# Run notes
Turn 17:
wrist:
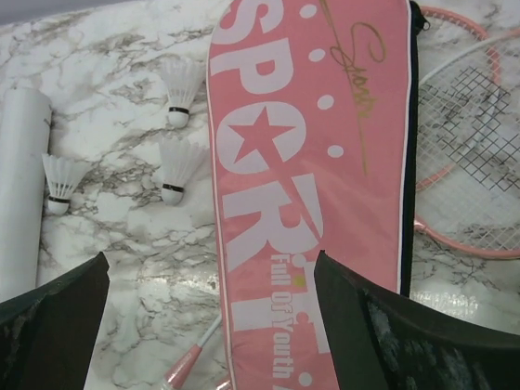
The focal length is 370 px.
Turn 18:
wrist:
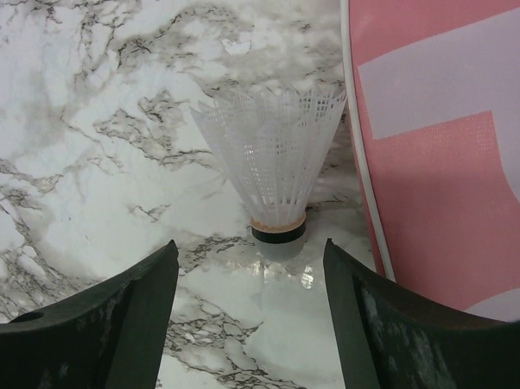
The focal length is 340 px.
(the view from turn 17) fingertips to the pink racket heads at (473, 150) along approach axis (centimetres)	20.3
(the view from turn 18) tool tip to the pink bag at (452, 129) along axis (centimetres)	1.2
